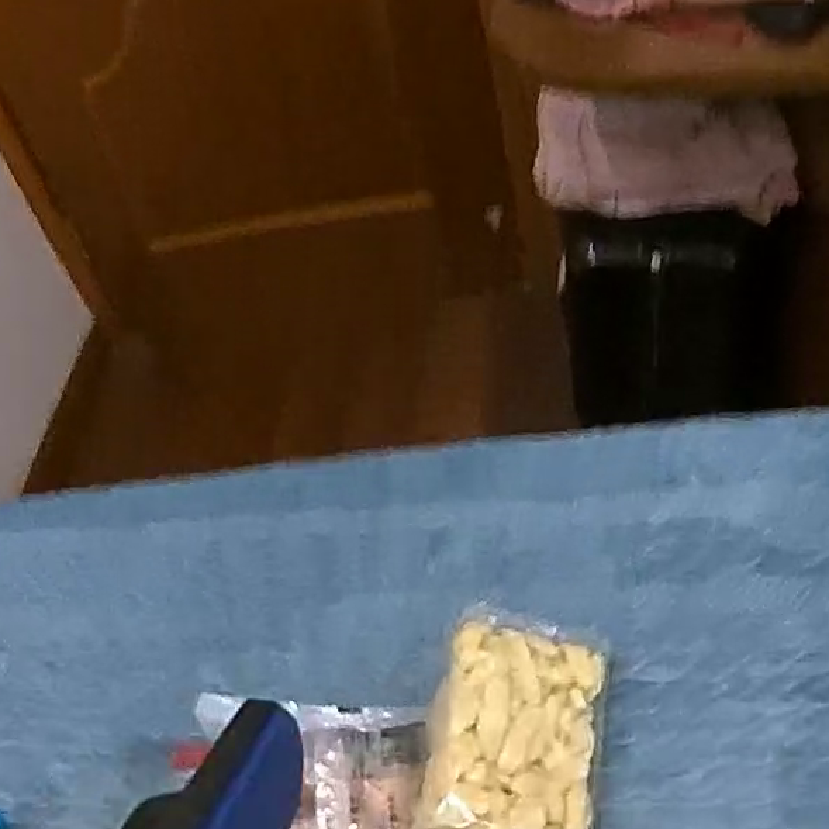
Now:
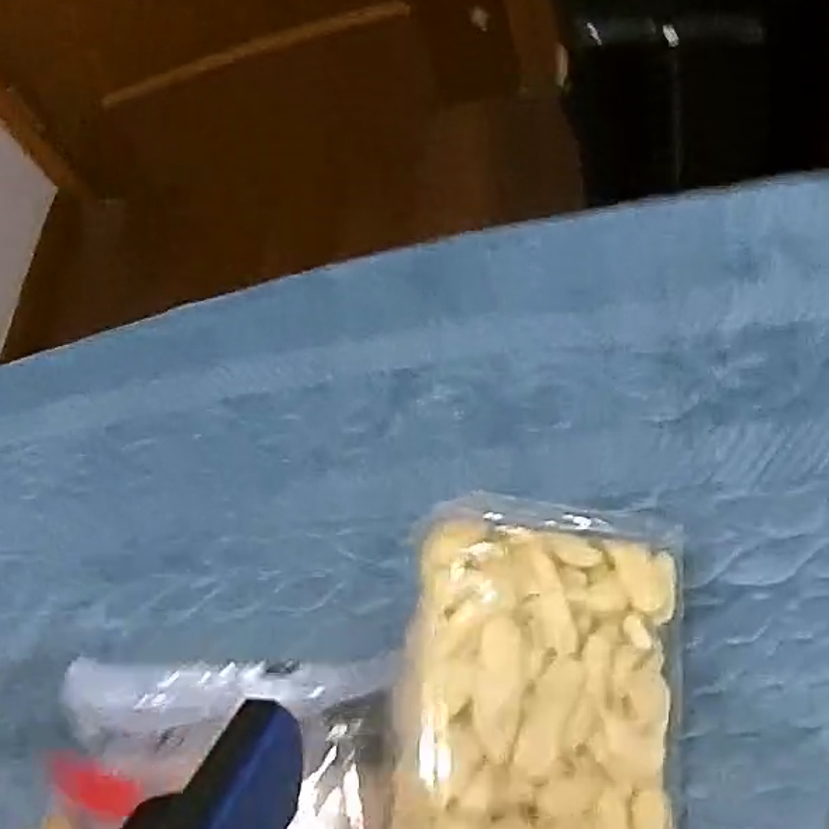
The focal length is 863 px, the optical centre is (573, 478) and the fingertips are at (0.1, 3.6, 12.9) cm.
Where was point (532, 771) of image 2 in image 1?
[509, 768]
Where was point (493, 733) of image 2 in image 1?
[488, 742]
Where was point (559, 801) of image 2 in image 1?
[522, 786]
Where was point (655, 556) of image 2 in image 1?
[591, 655]
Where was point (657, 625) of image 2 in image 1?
[590, 696]
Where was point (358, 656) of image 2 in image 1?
[403, 703]
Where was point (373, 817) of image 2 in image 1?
[409, 791]
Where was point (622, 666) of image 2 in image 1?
[566, 716]
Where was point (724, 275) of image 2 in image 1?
[655, 484]
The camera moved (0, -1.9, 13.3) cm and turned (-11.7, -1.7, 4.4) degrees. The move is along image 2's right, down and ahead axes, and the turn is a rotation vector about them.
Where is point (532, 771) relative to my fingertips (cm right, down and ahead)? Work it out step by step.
In image 1: (509, 768)
Lens distortion: small
Corrected for the turn = (509, 768) rotated by (11.7, 1.7, -4.4) degrees = (552, 585)
Parallax in y = 585 − 771 = -186 px
Pixels from centre = 585 − 478 = 107 px
Depth = (focal length × move down − pixels from centre × move ahead) / parallax = (863 × (-1.9) − 107 × 13.3) / (-186) = (-1639.7 − 1423.1) / (-186) = -3062.8 / (-186) = 16.5 cm
Right of the camera ≈ -0.8 cm
Down from the camera ≈ 5.9 cm
From the fingertips = (right, down, depth) − fingertips = (-0.8, 5.9, 16.5) − (0.1, 3.6, 12.9) = (-0.9, 2.3, 3.6) cm
If I closed now, would that point be between the fingertips? no
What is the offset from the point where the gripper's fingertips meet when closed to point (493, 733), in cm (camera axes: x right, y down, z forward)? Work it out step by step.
In image 1: (488, 742)
Lens distortion: small
Corrected for the turn = (488, 742) rotated by (11.7, 1.7, -4.4) degrees = (530, 562)
Parallax in y = 562 − 733 = -171 px
Pixels from centre = 562 − 478 = 84 px
Depth = (focal length × move down − pixels from centre × move ahead) / parallax = (863 × (-1.9) − 84 × 13.3) / (-171) = (-1639.7 − 1117.2) / (-171) = -2756.9 / (-171) = 16.1 cm
Right of the camera = (x − centre x) × depth / focal length = (493 − 573) × 16.1 / 863 = -1.5 cm
Down from the camera = (y − centre y) × depth / focal length = (733 − 478) × 16.1 / 863 = 4.8 cm
From the fingertips = (right, down, depth) − fingertips = (-1.5, 4.8, 16.1) − (0.1, 3.6, 12.9) = (-1.6, 1.2, 3.2) cm
If I closed now, would that point be between the fingertips? no
